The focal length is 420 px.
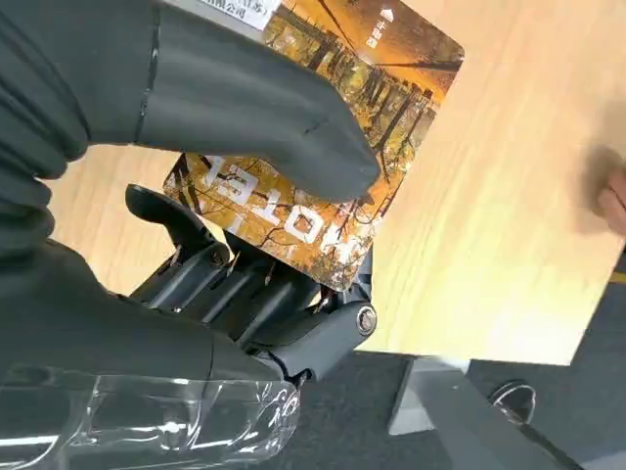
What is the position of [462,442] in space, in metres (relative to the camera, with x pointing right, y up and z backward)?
(0.459, -0.636, -1.254)

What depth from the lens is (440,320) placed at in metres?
0.361

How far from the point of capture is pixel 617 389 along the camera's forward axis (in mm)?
2359

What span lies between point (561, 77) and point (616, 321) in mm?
2382

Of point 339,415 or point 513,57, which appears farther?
point 339,415

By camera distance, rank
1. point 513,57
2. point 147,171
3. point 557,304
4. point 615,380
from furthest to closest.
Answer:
point 615,380, point 557,304, point 513,57, point 147,171

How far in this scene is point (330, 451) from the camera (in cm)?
143.3

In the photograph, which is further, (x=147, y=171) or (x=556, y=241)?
(x=556, y=241)

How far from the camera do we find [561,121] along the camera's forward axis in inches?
14.01

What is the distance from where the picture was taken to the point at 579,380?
211.9 centimetres

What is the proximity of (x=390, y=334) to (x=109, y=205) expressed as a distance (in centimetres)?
22.5

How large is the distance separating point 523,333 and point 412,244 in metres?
0.195

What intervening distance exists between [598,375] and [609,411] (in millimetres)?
416

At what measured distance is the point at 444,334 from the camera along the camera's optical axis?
36.8 cm

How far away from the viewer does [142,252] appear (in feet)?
0.771

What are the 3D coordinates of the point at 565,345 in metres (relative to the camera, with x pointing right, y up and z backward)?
(0.287, -0.125, -0.456)

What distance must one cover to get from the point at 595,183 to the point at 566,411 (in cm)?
227.7

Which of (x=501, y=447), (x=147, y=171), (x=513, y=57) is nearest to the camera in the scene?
(x=147, y=171)

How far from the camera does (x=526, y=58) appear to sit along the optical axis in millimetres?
316

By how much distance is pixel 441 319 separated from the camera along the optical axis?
36.1 centimetres

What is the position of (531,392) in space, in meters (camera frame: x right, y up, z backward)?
(1.016, -0.731, -1.875)

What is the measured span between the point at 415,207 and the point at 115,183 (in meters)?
0.198

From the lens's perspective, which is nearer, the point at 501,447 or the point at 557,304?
the point at 557,304
